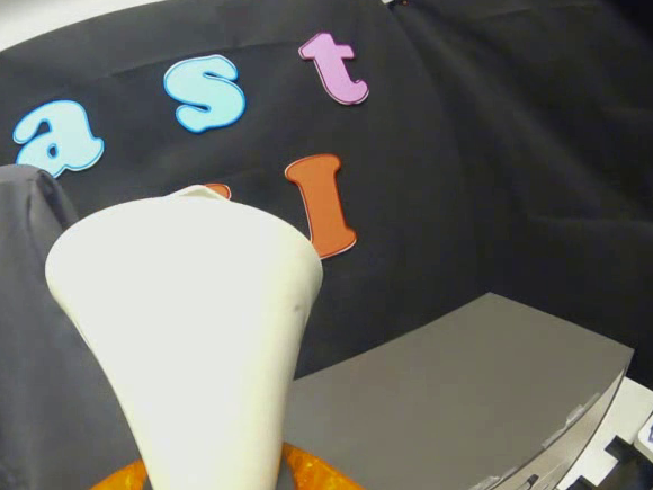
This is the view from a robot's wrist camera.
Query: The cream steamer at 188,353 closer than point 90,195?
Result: Yes.
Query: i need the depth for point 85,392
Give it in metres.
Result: 0.22 m.
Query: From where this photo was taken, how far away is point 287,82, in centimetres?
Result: 94 cm.
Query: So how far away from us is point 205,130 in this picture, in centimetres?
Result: 85 cm.
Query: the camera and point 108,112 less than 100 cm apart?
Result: Yes.
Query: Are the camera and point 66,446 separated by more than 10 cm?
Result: Yes.
